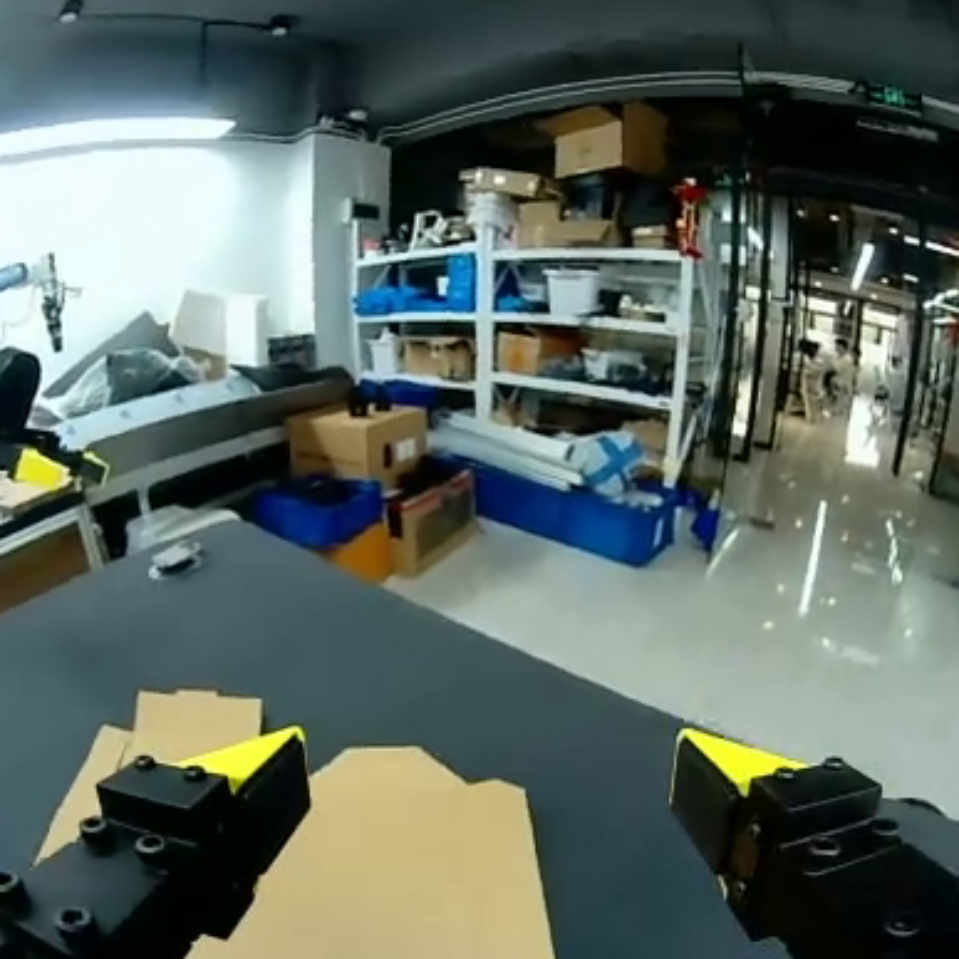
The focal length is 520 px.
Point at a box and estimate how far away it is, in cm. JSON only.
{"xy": [382, 444], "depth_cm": 212.3}
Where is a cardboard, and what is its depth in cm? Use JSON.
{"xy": [392, 935], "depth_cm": 25.9}
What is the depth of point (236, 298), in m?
2.843
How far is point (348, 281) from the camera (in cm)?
336.8
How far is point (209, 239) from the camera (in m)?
2.675
